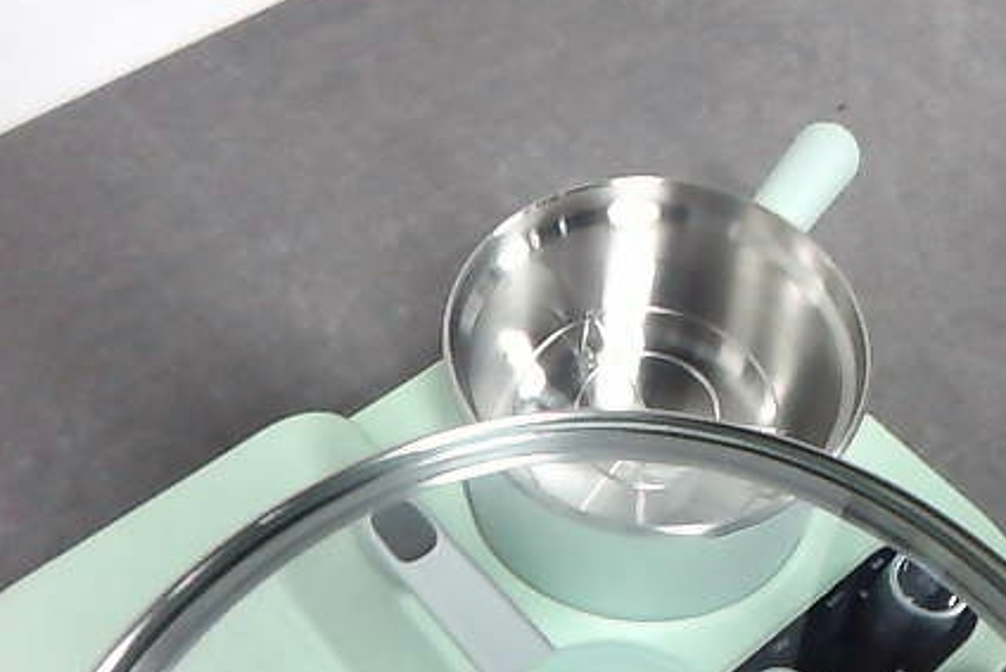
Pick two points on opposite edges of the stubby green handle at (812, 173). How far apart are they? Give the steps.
Actual span ≈ 3.1 cm
Endpoints: (784, 151), (838, 194)
Apparent span = √((838 - 784)² + (194 - 151)²) = 69 px
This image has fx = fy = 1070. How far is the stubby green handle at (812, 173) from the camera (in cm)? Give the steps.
Depth = focal length · actual span / apparent span = 1070 · 3.1 / 69 = 48.1 cm
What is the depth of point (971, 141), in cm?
65.2
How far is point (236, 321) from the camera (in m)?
0.559
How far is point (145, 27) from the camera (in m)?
0.633
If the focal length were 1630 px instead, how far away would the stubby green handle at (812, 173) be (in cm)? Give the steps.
Depth = focal length · actual span / apparent span = 1630 · 3.1 / 69 = 73.2 cm
